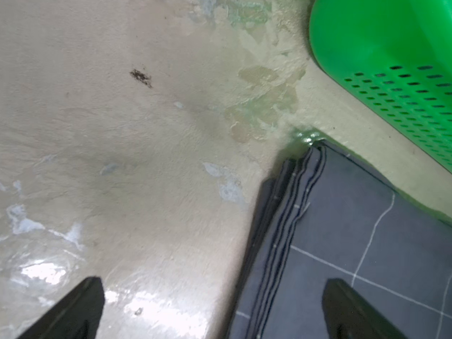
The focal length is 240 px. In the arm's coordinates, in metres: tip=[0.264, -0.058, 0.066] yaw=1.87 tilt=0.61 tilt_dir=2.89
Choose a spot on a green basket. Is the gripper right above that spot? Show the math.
Green basket: pixel (402, 44)
Spot straight below the gripper: (187, 246)
Offset right in the image: about 0.081 m
Offset up in the image: about 0.096 m
Image right, in the arm's axes = (cos(yaw), sin(yaw)) = (cos(1.87), sin(1.87)) = (-0.295, 0.956)
Image up, in the arm's axes = (-sin(yaw), cos(yaw)) = (-0.956, -0.295)
Move = offset right * image right + offset up * image up = 0.081 * (-0.295, 0.956) + 0.096 * (-0.956, -0.295) = (-0.116, 0.049) m
Target = tip + move = (0.264, -0.058) + (-0.116, 0.049) = (0.148, -0.009) m
Length of the move = sqrt((-0.116)^2 + 0.049^2) = 0.126 m
Lined up (within 0.02 m)? 0.126 >= 0.02, so no
